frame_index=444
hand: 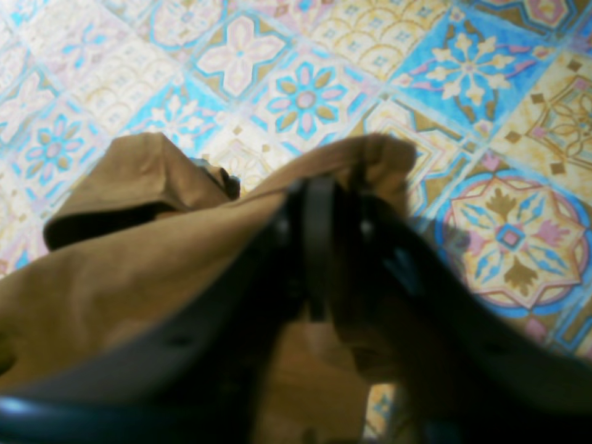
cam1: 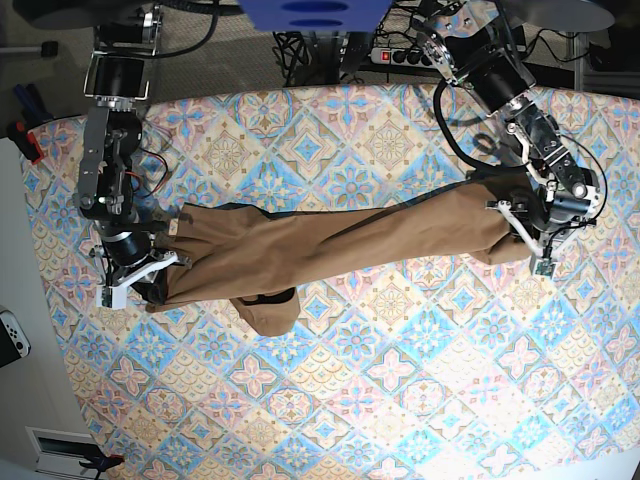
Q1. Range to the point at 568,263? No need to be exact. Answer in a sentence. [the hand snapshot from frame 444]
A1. The camera sees the point at 568,263 at a depth of 168 mm.

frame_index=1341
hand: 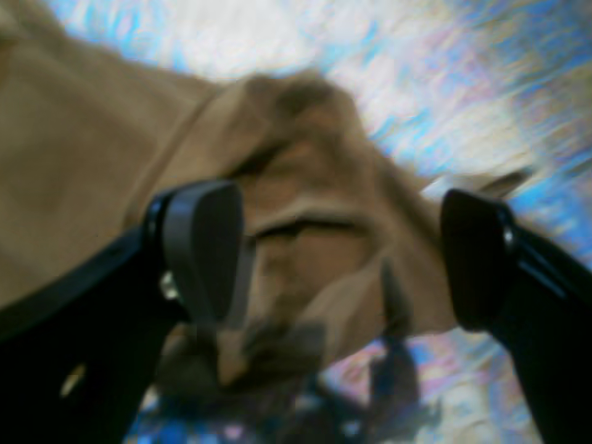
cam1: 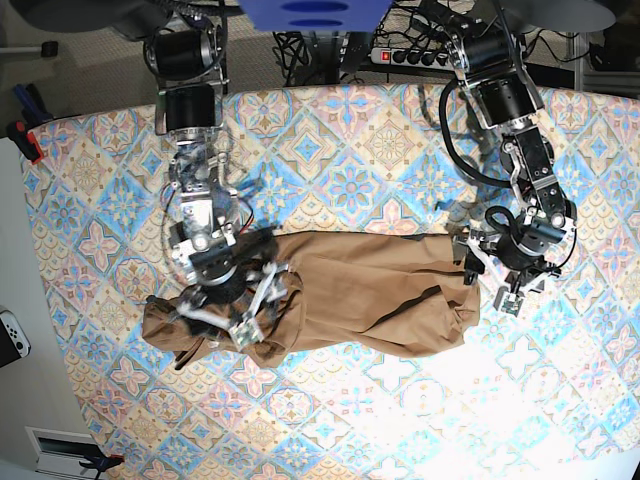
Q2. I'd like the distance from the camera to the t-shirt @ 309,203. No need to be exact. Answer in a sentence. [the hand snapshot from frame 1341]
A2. The picture puts the t-shirt @ 309,203 at a depth of 219 mm.

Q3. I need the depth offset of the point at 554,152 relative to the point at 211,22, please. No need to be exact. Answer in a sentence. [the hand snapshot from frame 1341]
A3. Relative to the point at 211,22, the point at 554,152 is further back by 39 mm.

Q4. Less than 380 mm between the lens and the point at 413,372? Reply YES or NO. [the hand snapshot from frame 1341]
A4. YES

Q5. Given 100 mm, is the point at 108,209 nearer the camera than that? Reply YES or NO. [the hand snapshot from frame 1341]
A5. NO

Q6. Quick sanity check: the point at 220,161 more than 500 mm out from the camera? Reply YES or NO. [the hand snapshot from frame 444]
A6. NO

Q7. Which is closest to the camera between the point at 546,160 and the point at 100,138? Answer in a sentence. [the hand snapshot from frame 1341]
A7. In the depth comparison of the point at 546,160 and the point at 100,138, the closer one is the point at 100,138.

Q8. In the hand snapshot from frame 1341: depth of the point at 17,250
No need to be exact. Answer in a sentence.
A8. The distance from the camera to the point at 17,250 is 197 mm.

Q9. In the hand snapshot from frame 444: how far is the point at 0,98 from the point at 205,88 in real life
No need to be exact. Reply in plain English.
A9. Straight-line distance, the point at 205,88 to the point at 0,98: 251 mm.

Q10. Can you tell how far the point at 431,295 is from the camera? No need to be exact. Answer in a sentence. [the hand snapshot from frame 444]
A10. The picture puts the point at 431,295 at a depth of 66 mm.

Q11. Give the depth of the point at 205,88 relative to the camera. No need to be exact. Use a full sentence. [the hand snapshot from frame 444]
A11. The distance between the camera and the point at 205,88 comes out to 302 mm.

